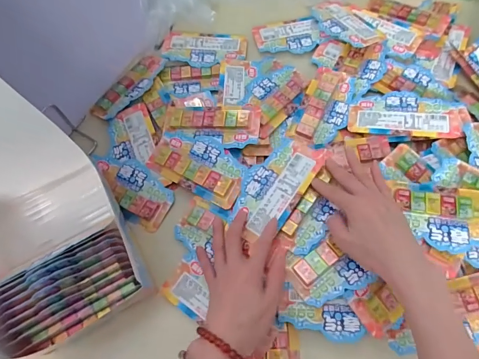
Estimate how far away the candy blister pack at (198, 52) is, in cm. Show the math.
Edge pixels: (160, 48), (246, 53)
Physical size: about 14.8 cm
Apparent size = sqrt((246 - 160)^2 + (53 - 48)^2) = 86 px
Focal length: about 330 px
Depth = focal length * physical size / apparent size = 330 * 14.8 / 86 = 56.8 cm
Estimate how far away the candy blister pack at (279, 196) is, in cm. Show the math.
Edge pixels: (247, 219), (326, 151)
Physical size: about 13.6 cm
Apparent size = sqrt((326 - 247)^2 + (219 - 151)^2) = 104 px
Depth = focal length * physical size / apparent size = 330 * 13.6 / 104 = 43.2 cm
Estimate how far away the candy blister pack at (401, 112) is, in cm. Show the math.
Edge pixels: (348, 110), (470, 119)
Physical size: about 18.0 cm
Apparent size = sqrt((470 - 348)^2 + (119 - 110)^2) = 122 px
Depth = focal length * physical size / apparent size = 330 * 18.0 / 122 = 48.7 cm
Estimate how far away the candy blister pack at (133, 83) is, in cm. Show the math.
Edge pixels: (97, 117), (161, 57)
Physical size: about 14.2 cm
Apparent size = sqrt((161 - 97)^2 + (117 - 57)^2) = 88 px
Depth = focal length * physical size / apparent size = 330 * 14.2 / 88 = 53.2 cm
